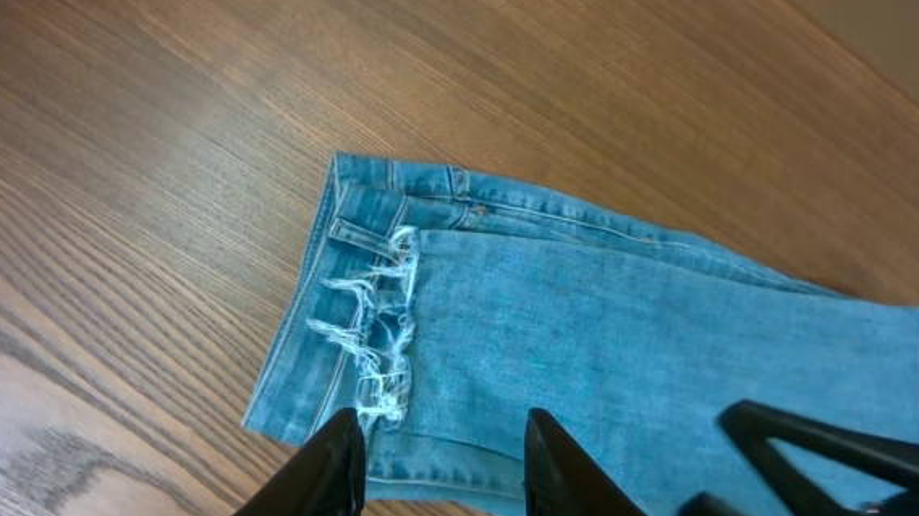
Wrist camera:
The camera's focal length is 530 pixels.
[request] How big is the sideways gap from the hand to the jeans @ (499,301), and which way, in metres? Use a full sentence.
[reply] The arm's lateral step to align the jaws with the jeans @ (499,301) is 0.033 metres to the right.
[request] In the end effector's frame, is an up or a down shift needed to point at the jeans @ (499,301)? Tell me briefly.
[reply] It's down.
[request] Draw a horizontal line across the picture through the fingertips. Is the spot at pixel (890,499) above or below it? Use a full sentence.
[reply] In the picture, the spot at pixel (890,499) is below the fingertips.
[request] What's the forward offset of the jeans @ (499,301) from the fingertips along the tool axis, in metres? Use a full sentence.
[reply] The approach depth from the fingertips to the jeans @ (499,301) is about 0.215 metres.
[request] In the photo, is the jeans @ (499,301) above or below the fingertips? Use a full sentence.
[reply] The jeans @ (499,301) appears above the fingertips in the photo.
